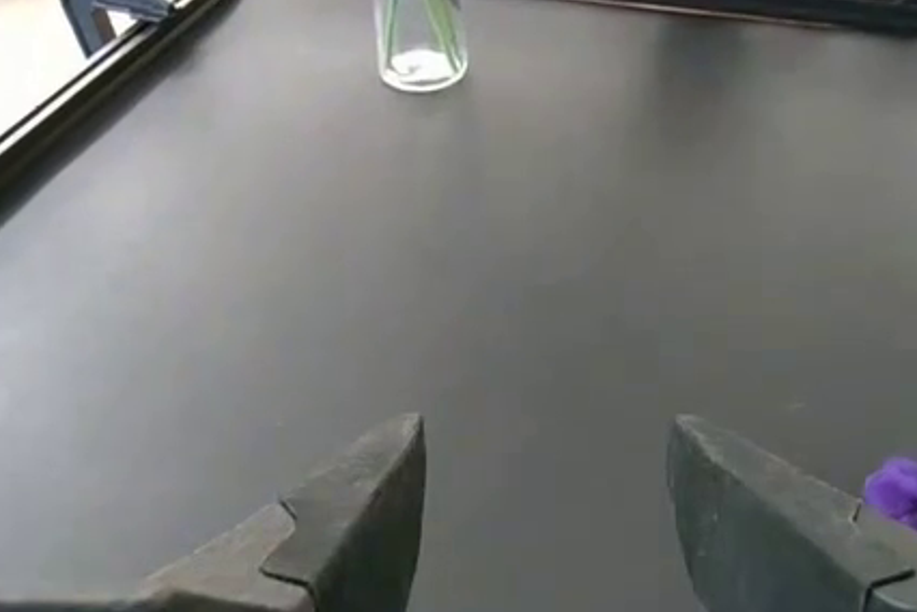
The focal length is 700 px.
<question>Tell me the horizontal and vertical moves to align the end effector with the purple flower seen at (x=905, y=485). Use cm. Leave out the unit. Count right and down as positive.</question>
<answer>(12.3, 6.8)</answer>
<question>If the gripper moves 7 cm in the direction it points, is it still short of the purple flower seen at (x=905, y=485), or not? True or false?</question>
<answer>True.</answer>
